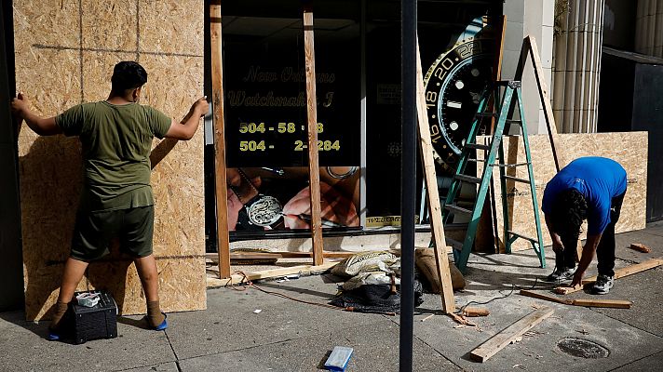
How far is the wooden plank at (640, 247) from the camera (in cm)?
769.9
